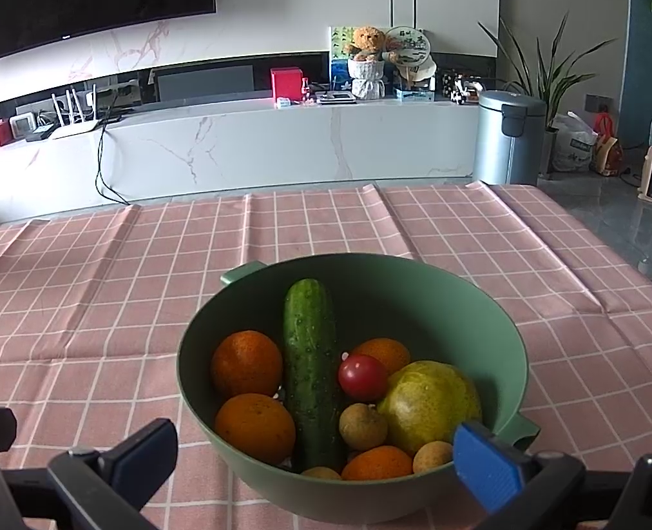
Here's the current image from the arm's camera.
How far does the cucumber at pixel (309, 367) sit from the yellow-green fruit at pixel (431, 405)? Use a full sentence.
The distance separating the yellow-green fruit at pixel (431, 405) and the cucumber at pixel (309, 367) is roughly 76 mm.
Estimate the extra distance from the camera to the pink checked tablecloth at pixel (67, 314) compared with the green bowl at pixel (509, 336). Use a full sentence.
Subtracting the depth of the green bowl at pixel (509, 336) from that of the pink checked tablecloth at pixel (67, 314) gives 160 mm.
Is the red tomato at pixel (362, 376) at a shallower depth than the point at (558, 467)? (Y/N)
N
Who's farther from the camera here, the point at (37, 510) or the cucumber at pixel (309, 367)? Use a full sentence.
Comparing the cucumber at pixel (309, 367) and the point at (37, 510), the more distant object is the cucumber at pixel (309, 367).
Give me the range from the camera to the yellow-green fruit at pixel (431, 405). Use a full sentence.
The yellow-green fruit at pixel (431, 405) lies at roughly 251 mm from the camera.
